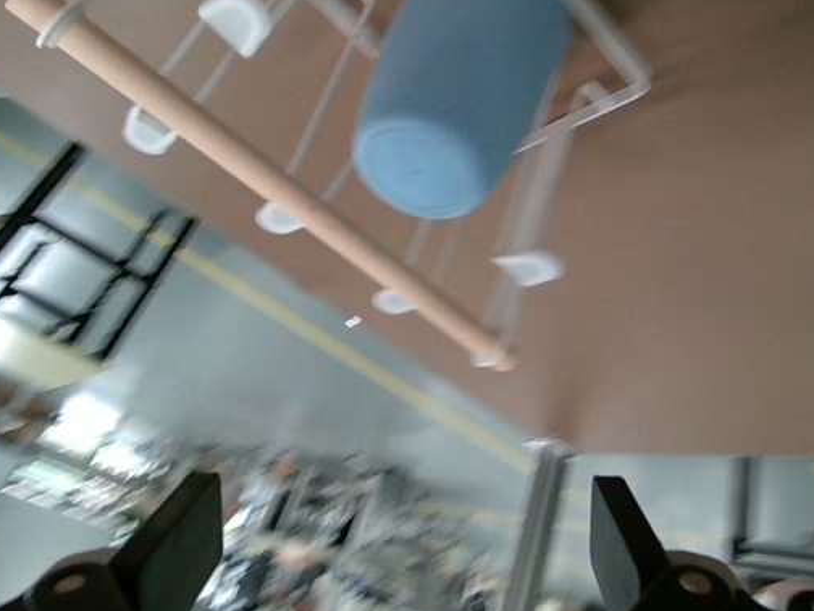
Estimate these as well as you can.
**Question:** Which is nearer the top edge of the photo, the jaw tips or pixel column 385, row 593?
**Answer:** the jaw tips

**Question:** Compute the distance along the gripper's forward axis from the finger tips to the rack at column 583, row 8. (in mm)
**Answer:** around 184 mm

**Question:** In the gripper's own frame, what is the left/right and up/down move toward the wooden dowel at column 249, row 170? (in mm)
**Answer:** 69 mm to the left, 86 mm up

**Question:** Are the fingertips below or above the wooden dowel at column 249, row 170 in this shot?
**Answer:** below

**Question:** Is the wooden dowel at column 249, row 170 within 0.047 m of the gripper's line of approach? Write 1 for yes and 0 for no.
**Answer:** 0

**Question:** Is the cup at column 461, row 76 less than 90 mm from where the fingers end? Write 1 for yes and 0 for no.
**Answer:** 0

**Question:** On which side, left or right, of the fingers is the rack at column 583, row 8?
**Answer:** right

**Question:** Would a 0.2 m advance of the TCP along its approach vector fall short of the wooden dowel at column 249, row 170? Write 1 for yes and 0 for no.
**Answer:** 0

